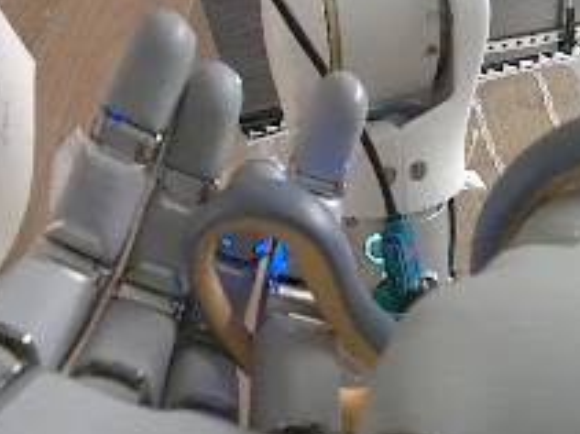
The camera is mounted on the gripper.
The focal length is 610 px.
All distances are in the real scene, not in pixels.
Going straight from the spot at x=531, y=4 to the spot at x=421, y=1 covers 2166 millimeters.
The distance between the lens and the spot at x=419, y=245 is 249 millimeters.
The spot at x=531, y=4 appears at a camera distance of 2166 millimeters.
